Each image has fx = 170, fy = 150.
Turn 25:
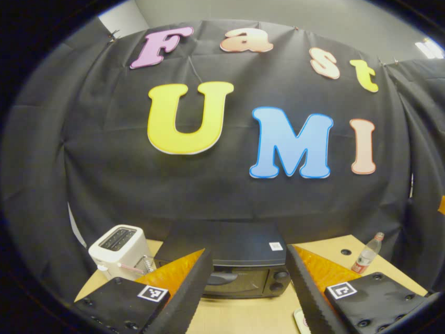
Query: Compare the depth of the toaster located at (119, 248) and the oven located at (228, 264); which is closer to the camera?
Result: the oven
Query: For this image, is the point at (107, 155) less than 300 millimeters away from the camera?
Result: nope
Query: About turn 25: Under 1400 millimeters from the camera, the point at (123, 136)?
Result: yep
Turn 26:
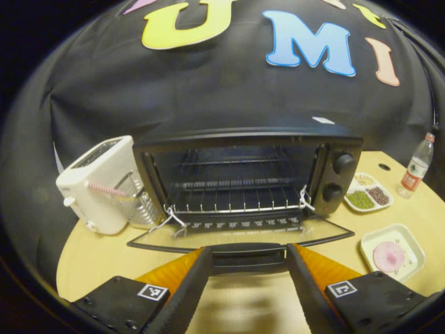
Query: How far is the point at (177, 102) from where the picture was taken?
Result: 485 millimeters
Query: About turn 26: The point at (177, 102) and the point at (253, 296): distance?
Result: 573 millimeters
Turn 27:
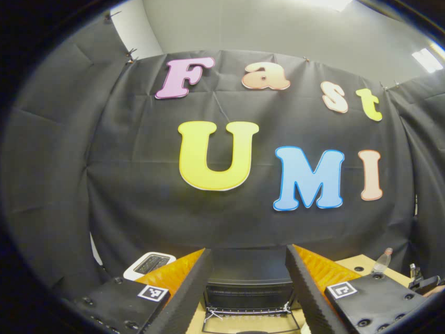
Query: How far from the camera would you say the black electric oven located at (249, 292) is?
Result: 403 millimeters
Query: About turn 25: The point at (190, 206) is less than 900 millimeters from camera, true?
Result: yep
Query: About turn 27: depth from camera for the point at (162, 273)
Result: 92 millimeters
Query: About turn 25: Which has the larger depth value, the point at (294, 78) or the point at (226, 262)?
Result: the point at (294, 78)
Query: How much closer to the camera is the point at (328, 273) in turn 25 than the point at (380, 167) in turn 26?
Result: 341 millimeters
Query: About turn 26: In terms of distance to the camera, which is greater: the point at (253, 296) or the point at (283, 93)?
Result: the point at (283, 93)
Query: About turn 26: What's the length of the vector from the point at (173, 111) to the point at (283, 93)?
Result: 355 millimeters
